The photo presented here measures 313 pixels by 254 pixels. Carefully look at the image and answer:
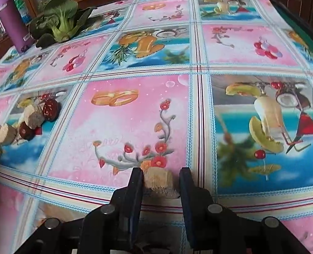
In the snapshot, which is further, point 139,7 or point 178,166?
point 139,7

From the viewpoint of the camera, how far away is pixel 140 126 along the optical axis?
0.165 m

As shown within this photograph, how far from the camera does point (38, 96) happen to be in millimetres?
235

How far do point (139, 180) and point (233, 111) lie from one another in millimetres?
103

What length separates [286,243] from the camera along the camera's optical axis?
50mm

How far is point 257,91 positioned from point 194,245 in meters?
0.156

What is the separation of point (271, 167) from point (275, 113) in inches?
2.20

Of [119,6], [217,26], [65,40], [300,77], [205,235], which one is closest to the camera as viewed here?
[205,235]

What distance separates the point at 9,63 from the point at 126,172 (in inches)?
20.70

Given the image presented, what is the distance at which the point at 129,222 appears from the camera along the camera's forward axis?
0.073 meters

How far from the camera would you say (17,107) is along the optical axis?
0.769 feet

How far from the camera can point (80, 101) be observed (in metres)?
0.204

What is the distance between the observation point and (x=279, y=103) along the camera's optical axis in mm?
151

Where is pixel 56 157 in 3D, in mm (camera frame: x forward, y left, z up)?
(160, 95, -30)

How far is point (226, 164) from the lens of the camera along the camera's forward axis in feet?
0.419

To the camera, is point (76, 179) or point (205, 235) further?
point (76, 179)

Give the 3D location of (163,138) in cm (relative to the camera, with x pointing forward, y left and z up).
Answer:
(15.3, -0.6, -0.9)

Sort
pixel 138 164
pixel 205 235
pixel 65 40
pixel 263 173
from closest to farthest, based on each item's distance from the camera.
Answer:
pixel 205 235
pixel 263 173
pixel 138 164
pixel 65 40

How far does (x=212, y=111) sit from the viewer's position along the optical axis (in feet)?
0.527

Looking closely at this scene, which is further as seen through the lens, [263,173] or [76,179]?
[76,179]

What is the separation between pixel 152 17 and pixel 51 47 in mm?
238

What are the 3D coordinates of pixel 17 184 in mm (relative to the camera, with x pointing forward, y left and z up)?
(148, 143, -59)

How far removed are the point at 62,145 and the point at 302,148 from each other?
21.6cm
